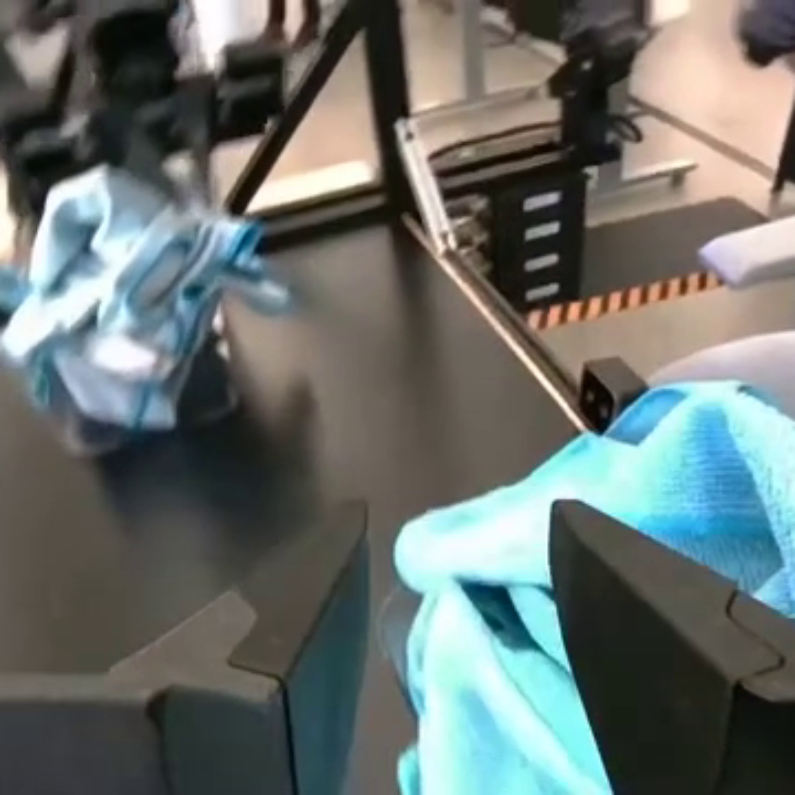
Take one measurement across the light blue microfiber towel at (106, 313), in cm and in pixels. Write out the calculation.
True span ≈ 18.7 cm
Edge pixels: (31, 392), (208, 208)
Span in the image = √((208 − 31)² + (392 − 208)²) = 255 px
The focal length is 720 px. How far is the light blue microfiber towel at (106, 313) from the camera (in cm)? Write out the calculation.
Distance from the camera = focal length × true span / span in the image = 720 × 18.7 / 255 = 52.8 cm
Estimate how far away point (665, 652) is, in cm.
7.0
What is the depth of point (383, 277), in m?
0.72
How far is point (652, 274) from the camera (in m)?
2.26
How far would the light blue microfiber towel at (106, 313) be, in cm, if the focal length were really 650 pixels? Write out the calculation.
Distance from the camera = focal length × true span / span in the image = 650 × 18.7 / 255 = 47.7 cm
